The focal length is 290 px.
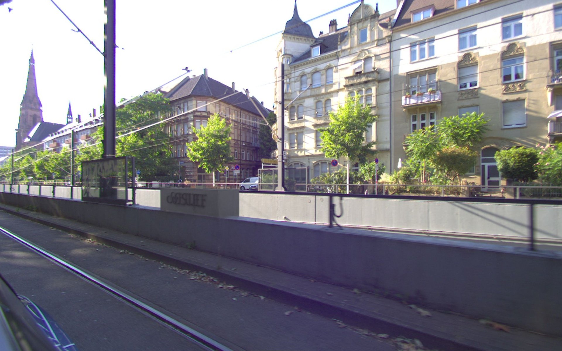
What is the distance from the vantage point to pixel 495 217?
893 centimetres

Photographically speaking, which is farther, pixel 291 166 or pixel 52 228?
pixel 291 166

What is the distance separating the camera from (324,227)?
12596 mm

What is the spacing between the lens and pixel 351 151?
21.5 m

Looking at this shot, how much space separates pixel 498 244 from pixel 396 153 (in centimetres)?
2131

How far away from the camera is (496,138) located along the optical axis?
2422 cm

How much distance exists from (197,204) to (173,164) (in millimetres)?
34042

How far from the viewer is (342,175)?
2651 cm

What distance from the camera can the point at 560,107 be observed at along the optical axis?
72.0 ft

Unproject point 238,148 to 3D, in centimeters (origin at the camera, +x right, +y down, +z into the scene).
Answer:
(-776, -505, 5873)

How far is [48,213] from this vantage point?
11.0 meters

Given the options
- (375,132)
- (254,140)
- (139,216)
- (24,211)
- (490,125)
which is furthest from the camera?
(254,140)

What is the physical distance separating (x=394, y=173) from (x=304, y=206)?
19.2 metres

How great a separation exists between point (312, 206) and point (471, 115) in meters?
19.3

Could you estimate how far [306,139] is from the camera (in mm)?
35681

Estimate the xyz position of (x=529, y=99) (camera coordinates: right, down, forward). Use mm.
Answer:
(19850, -5697, 22915)

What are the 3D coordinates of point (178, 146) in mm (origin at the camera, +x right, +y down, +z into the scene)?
(-17869, -4967, 52990)

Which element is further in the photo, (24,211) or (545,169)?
(545,169)

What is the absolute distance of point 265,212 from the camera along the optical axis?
48.3ft

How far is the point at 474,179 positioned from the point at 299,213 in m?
19.8

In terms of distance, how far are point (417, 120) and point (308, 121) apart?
12.2 meters

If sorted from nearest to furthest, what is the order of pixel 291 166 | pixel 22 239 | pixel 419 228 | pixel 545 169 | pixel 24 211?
1. pixel 22 239
2. pixel 419 228
3. pixel 24 211
4. pixel 545 169
5. pixel 291 166

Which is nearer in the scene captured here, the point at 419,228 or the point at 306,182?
the point at 419,228
